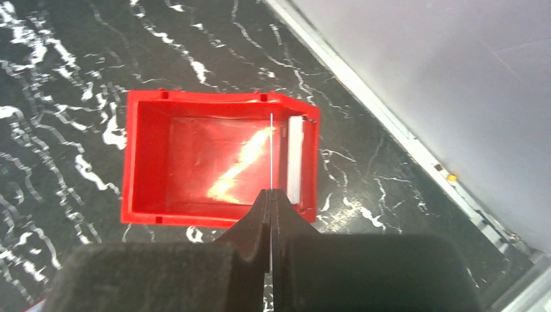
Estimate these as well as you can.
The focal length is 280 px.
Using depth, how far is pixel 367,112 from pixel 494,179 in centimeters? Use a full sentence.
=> The real-world distance between pixel 367,112 and pixel 494,179 is approximately 14.7 cm.
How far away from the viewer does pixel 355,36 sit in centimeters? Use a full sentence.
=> Seen from the camera, pixel 355,36 lies at a depth of 29.2 cm.
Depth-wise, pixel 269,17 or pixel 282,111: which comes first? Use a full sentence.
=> In this photo, of pixel 269,17 and pixel 282,111, the one closer to the camera is pixel 282,111.
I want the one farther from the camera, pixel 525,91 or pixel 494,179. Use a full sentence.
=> Seen from the camera, of pixel 525,91 and pixel 494,179 the further one is pixel 494,179.
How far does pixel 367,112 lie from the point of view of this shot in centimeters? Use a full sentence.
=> Seen from the camera, pixel 367,112 lies at a depth of 32.6 cm.
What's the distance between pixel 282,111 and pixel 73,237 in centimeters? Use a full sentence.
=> As the crow flies, pixel 282,111 to pixel 73,237 is 28.6 cm.
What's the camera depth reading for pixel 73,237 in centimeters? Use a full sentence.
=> The z-distance from the camera to pixel 73,237 is 32.7 cm.
